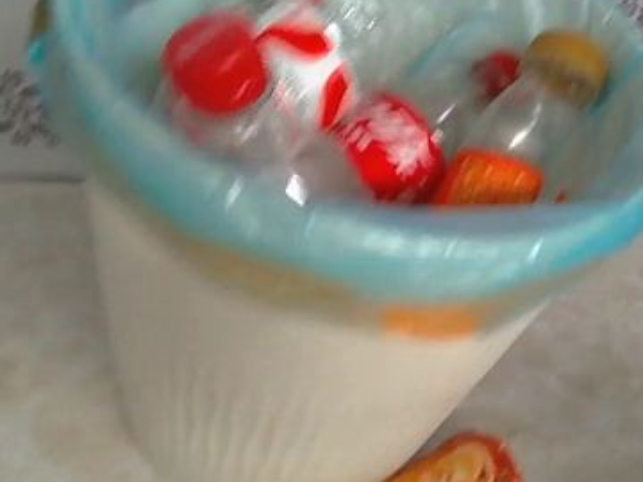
1. Width of the red cap at x=213, y=65 please. Measure in mm.
27 millimetres
2. Give an estimate of the distance between the bin at x=297, y=347 and the red label at x=388, y=138. Measure in mm.
126 millimetres
3. Find the depth of the red cap at x=213, y=65. Measure in mm.
201 millimetres
4. Can you tell me whether the red label at x=388, y=138 or the bin is closer to the camera?
the bin
